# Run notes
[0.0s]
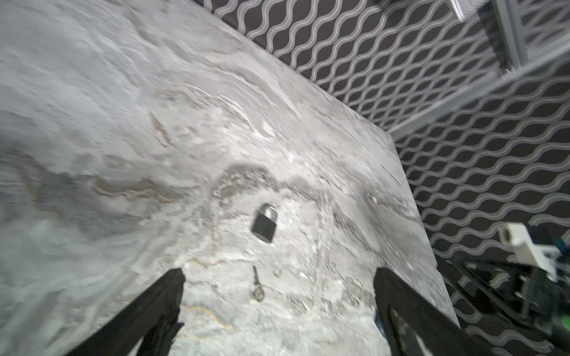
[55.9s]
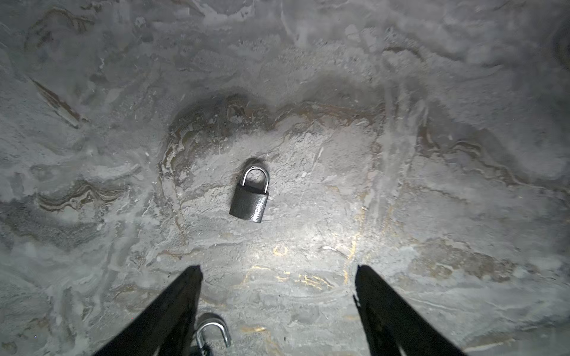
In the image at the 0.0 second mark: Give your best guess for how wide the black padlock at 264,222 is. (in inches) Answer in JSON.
{"estimate_in": 1.4}
